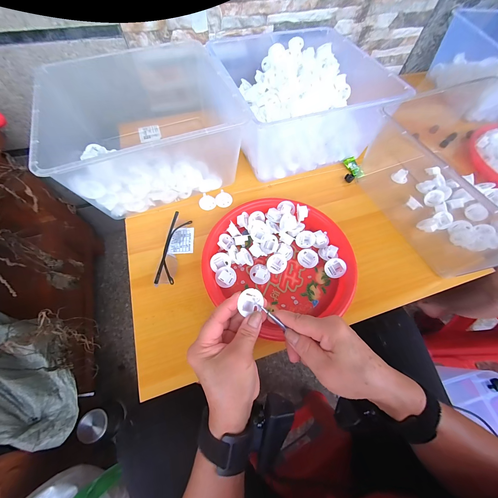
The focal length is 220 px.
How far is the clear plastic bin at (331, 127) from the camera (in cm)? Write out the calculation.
Opposite edges: (241, 141), (414, 90)
Real size ≈ 39.5 cm
Apparent size = √((414 - 241)² + (141 - 90)²) = 180 px
Distance from the camera = focal length · real size / apparent size = 220 · 39.5 / 180 = 48.3 cm
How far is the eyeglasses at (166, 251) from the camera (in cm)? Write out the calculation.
Opposite edges: (178, 212), (156, 285)
Real size ≈ 12.7 cm
Apparent size = √((178 - 156)² + (285 - 212)²) = 76 px
Distance from the camera = focal length · real size / apparent size = 220 · 12.7 / 76 = 36.8 cm
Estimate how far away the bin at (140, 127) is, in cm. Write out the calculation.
Opposite edges: (30, 128), (244, 128)
Real size ≈ 42.9 cm
Apparent size = 244 - 30 = 214 px
Distance from the camera = focal length · real size / apparent size = 220 · 42.9 / 214 = 44.1 cm
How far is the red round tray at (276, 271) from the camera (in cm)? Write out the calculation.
Opposite edges: (201, 259), (356, 259)
Real size ≈ 25.1 cm
Apparent size = 356 - 201 = 155 px
Distance from the camera = focal length · real size / apparent size = 220 · 25.1 / 155 = 35.6 cm
